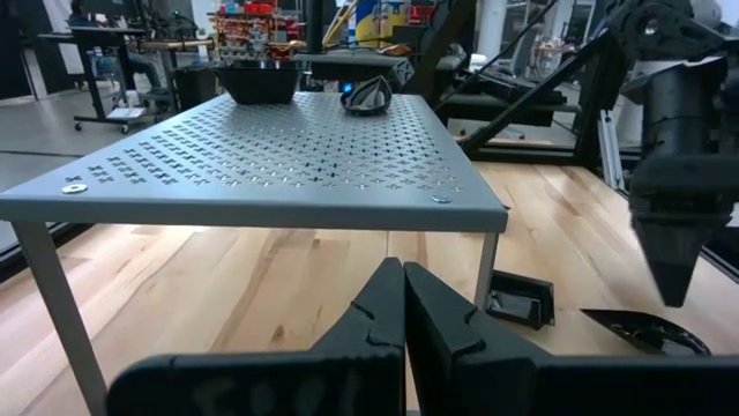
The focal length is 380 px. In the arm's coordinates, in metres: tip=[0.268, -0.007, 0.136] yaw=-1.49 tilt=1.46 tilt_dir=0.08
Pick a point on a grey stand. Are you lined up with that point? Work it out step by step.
Grey stand: at (277, 162)
Where the gripper would land if it went straight down: below the image
Offset right in the image ≈ -0.064 m
Offset up in the image ≈ 0.112 m
Image right, in the arm's axes = (cos(yaw), sin(yaw)) = (cos(-1.49), sin(-1.49)) = (0.081, -0.997)
Image up, in the arm's axes = (-sin(yaw), cos(yaw)) = (0.997, 0.081)
Move = offset right × image right + offset up × image up = -0.064 × (0.081, -0.997) + 0.112 × (0.997, 0.081) = (0.106, 0.073) m
Goal = tip + move = (0.268, -0.007) + (0.106, 0.073) = (0.374, 0.066) m
Distance to move = √(0.106² + 0.073²) = 0.129 m
Lined up (within 0.02 m)? 0.129 ≥ 0.02, so no
